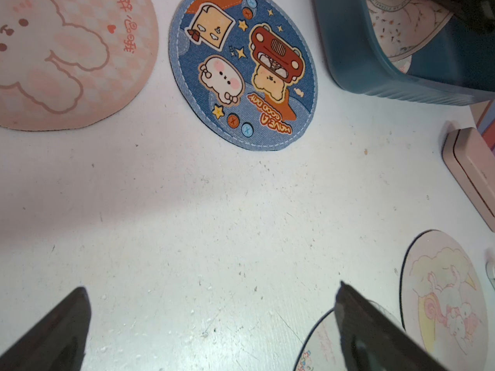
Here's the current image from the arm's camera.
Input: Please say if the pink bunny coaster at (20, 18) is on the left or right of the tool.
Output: left
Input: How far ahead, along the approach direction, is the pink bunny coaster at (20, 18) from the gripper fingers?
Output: 6.2 in
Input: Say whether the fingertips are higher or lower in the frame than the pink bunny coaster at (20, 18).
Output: lower
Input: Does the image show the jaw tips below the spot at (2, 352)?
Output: no
